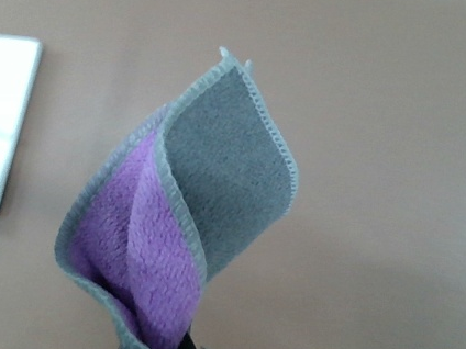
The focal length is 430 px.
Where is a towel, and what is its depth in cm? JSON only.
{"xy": [202, 177], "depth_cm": 14.9}
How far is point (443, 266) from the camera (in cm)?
38.0
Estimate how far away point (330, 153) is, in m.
0.421
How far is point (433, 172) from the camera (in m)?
0.391
